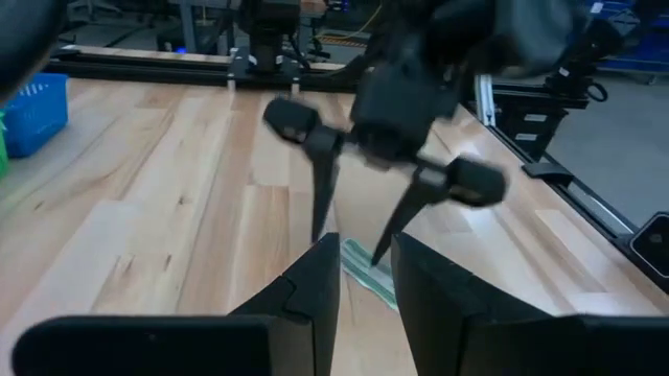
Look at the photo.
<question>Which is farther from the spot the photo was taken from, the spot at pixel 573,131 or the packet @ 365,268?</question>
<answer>spot at pixel 573,131</answer>
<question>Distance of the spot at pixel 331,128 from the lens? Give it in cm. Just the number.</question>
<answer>25.6</answer>
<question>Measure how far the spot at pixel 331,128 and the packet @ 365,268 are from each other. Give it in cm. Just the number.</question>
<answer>11.4</answer>
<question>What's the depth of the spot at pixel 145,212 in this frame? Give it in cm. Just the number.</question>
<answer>30.2</answer>
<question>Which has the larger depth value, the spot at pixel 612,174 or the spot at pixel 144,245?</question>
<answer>spot at pixel 612,174</answer>
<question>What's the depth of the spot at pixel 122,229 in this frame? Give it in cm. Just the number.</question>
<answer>28.2</answer>
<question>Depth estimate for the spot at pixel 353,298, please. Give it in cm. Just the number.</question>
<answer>25.0</answer>
